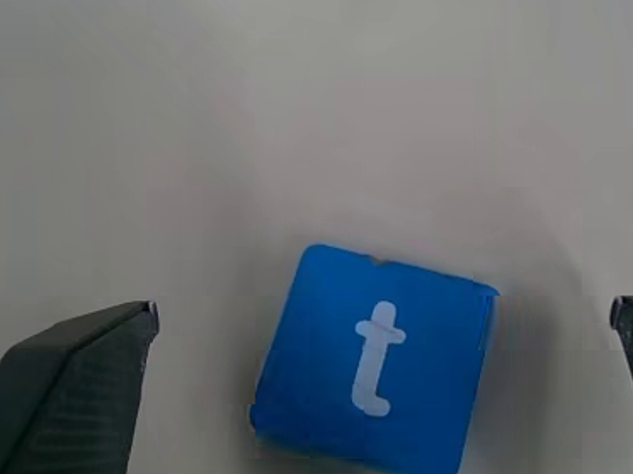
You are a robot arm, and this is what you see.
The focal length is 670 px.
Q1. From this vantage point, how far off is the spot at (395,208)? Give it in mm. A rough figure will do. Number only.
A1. 137

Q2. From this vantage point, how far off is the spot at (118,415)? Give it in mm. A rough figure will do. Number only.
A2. 87

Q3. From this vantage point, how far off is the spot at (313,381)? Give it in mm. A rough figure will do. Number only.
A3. 109

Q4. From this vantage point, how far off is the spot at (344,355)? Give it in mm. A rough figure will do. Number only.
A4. 109

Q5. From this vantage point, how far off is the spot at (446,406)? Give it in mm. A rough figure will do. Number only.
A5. 105

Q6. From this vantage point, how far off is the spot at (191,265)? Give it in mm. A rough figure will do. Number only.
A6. 136

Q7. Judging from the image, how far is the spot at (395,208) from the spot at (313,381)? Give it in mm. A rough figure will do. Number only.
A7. 44

